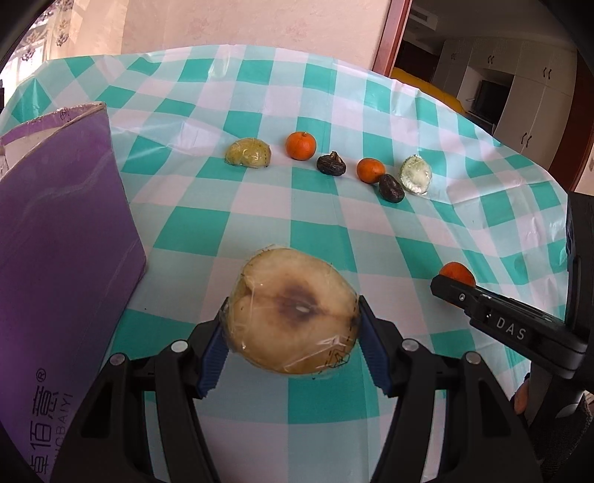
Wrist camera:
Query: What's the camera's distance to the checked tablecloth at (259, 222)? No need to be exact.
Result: I'd estimate 21 cm.
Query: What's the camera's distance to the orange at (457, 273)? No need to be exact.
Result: I'd estimate 16 cm.
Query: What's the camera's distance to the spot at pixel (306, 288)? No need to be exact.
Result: I'd estimate 11 cm.
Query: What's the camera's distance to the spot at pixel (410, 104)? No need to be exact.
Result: I'd estimate 35 cm.
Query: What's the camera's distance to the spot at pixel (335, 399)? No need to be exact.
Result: I'd estimate 11 cm.
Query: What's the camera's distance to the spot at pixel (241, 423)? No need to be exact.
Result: I'd estimate 9 cm.
